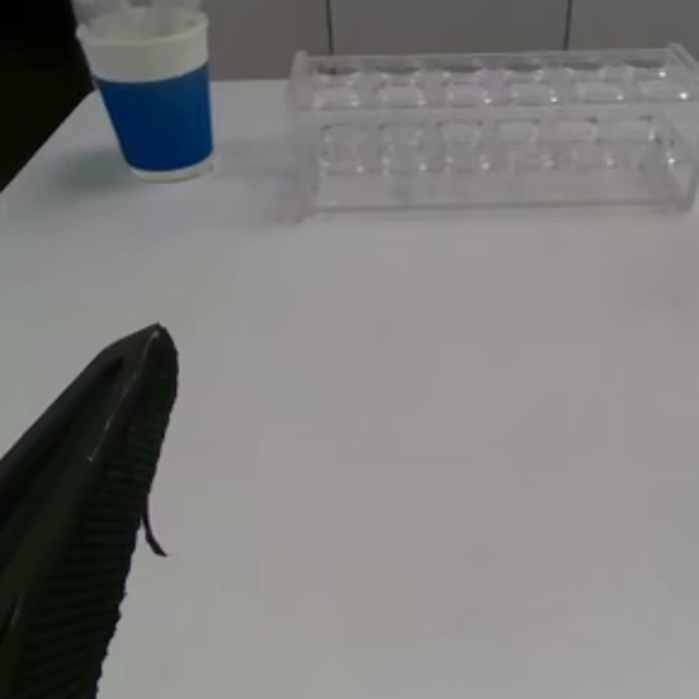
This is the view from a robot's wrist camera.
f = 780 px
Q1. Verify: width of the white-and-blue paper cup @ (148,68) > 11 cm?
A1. No.

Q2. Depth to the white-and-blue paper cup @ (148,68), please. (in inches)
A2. 18.1

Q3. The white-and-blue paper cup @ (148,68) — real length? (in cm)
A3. 10.1

